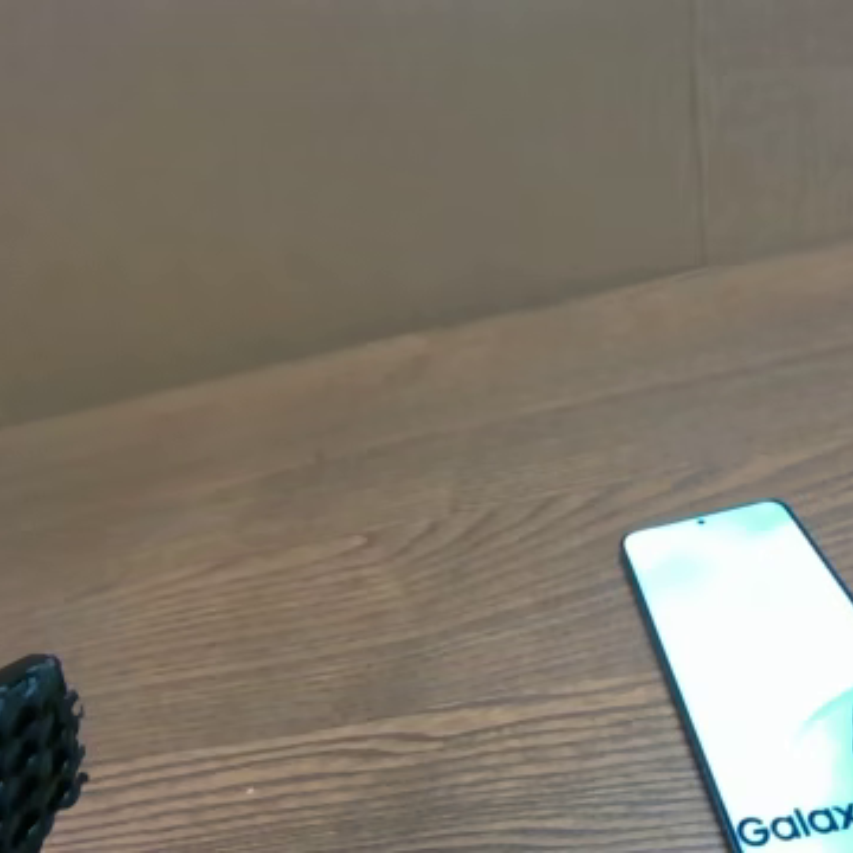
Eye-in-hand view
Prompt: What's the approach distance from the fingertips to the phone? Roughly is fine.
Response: 149 mm

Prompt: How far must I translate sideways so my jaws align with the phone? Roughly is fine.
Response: 119 mm to the right

